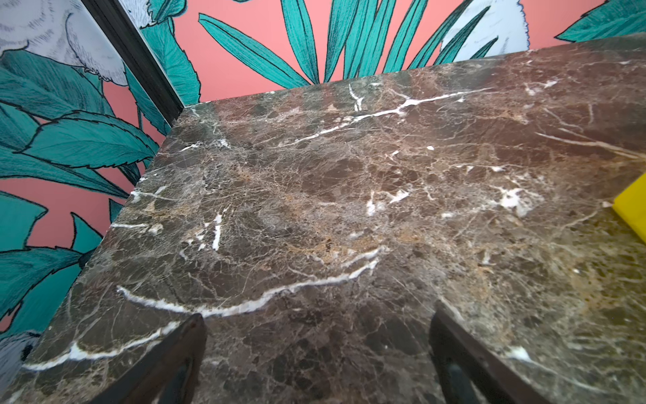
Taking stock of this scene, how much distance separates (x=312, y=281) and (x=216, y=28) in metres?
0.38

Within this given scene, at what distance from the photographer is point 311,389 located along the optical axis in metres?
0.14

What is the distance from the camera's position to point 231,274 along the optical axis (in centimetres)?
19.1

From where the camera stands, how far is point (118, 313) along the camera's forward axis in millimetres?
185

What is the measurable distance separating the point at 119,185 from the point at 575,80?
1.999 ft

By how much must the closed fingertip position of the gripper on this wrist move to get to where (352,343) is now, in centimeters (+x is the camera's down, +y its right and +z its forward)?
(3.9, 2.4, 5.4)

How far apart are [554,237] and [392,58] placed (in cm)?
32.5

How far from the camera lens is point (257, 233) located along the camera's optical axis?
21.2 centimetres

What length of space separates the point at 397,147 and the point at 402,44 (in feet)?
0.70

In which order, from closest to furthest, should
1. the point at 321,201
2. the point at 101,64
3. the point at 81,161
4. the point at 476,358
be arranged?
1. the point at 476,358
2. the point at 321,201
3. the point at 81,161
4. the point at 101,64

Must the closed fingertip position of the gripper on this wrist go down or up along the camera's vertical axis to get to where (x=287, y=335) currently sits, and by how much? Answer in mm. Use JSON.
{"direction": "down", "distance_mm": 39}

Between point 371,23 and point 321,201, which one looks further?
point 371,23

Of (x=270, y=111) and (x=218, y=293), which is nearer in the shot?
(x=218, y=293)

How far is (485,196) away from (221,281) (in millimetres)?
237

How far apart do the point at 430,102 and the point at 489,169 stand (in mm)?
119

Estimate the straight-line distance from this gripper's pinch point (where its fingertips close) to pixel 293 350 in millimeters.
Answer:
75

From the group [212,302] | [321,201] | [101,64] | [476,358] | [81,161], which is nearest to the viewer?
[476,358]

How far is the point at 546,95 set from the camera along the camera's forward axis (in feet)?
0.87

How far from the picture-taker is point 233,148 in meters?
0.30

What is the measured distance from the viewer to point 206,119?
35.4cm

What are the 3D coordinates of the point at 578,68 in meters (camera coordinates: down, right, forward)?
(-0.149, 0.328, 0.283)

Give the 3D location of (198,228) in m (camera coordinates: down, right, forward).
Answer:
(0.030, -0.119, 0.226)

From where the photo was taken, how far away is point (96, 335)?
0.582 ft

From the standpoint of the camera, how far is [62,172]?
0.26 m

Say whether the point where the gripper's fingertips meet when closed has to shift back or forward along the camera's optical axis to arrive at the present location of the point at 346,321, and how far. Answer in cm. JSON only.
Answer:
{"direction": "forward", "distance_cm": 6.3}

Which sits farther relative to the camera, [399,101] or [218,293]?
[399,101]

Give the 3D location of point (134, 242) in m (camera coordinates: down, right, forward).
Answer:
(0.044, -0.184, 0.228)
